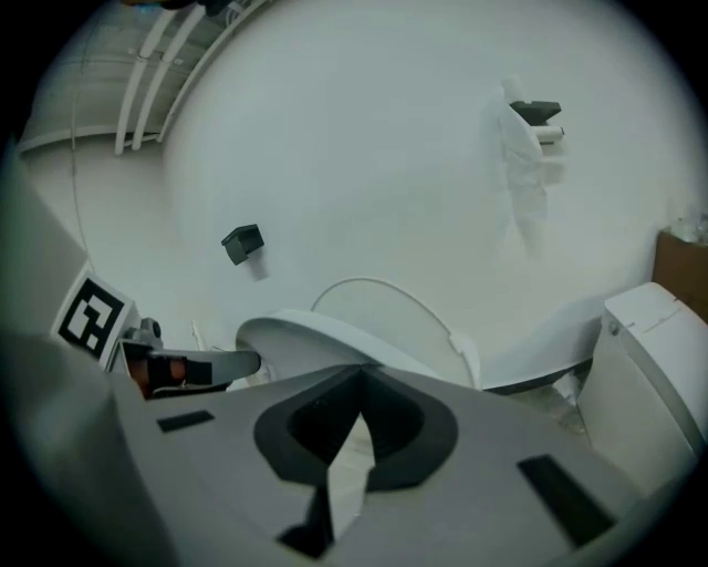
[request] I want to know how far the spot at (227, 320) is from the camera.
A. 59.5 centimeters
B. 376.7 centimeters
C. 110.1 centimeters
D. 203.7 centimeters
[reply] C. 110.1 centimeters
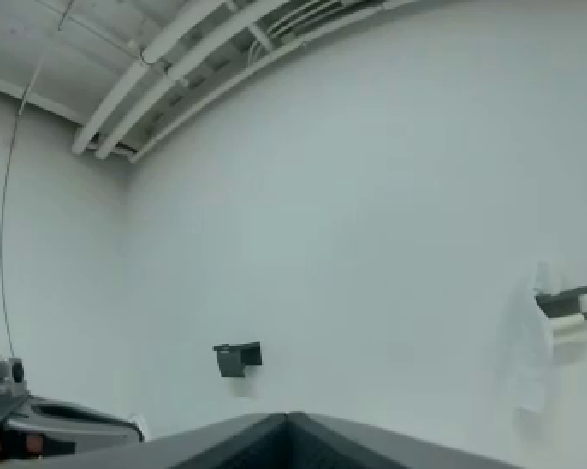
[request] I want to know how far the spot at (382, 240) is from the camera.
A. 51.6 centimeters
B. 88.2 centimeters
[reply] B. 88.2 centimeters
